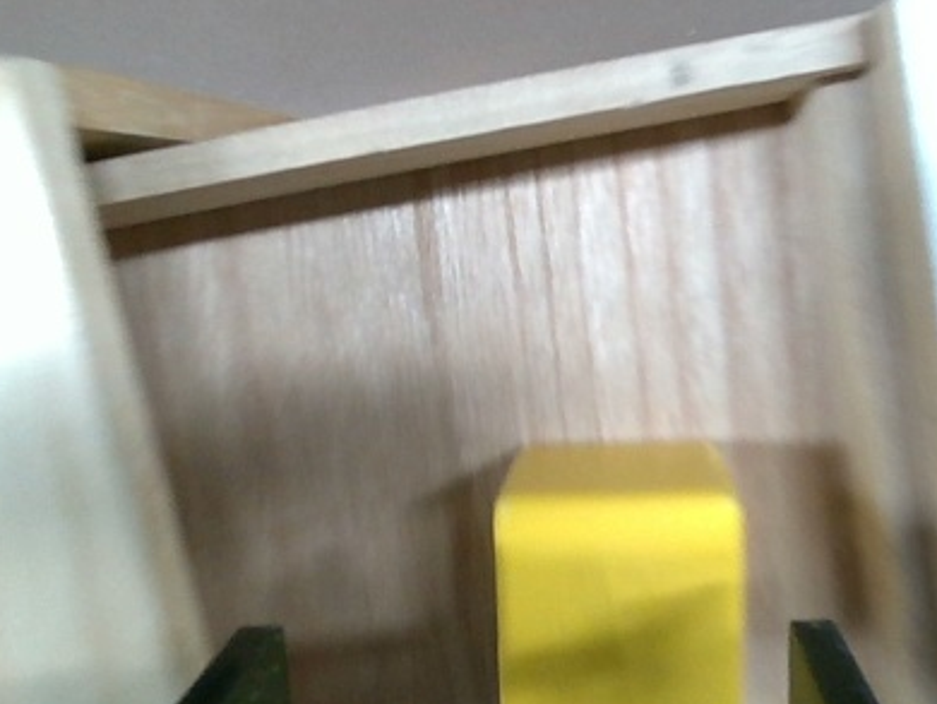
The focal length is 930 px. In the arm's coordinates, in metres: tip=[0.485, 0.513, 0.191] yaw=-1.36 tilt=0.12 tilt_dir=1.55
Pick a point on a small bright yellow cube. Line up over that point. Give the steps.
Small bright yellow cube: pixel (618, 537)
Spot straight below the gripper: (545, 626)
Error right in the image ≈ 0.014 m
Error up in the image ≈ 0.017 m
Image right, in the arm's axes = (cos(yaw), sin(yaw)) = (cos(-1.36), sin(-1.36)) = (0.209, -0.978)
Image up, in the arm's axes = (-sin(yaw), cos(yaw)) = (0.978, 0.209)
Move = error right × image right + error up × image up = 0.014 × (0.209, -0.978) + 0.017 × (0.978, 0.209) = (0.020, -0.010) m
Goal = tip + move = (0.485, 0.513) + (0.020, -0.010) = (0.505, 0.503) m
Distance to move = √(0.020² + (-0.010)²) = 0.022 m
Lined up before the move (within 0.02 m)? 0.022 ≥ 0.02, so no
